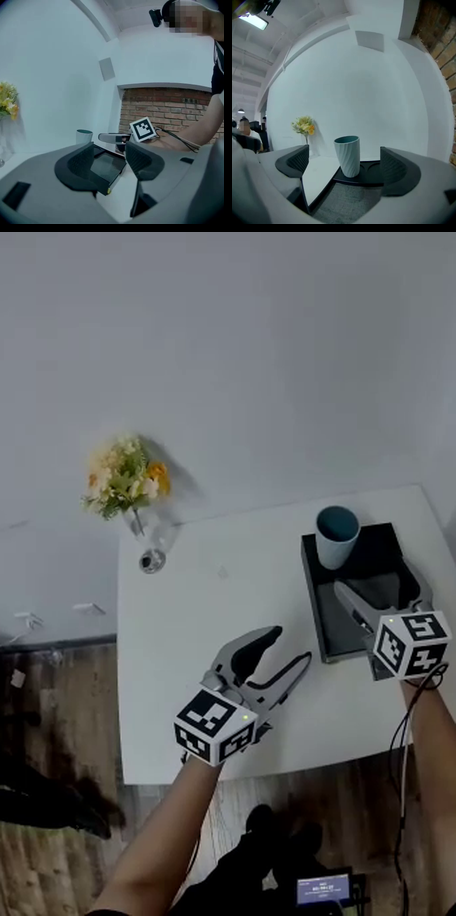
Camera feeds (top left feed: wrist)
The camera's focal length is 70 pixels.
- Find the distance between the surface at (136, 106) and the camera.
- Approximately 679 mm
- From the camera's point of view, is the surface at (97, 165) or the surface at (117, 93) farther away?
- The surface at (117, 93)
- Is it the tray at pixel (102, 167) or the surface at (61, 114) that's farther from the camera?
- The surface at (61, 114)
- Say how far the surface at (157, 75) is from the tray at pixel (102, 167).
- Approximately 775 mm
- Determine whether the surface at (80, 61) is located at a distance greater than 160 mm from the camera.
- Yes
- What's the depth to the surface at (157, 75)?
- Approximately 494 mm
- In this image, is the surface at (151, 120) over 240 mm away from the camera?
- Yes
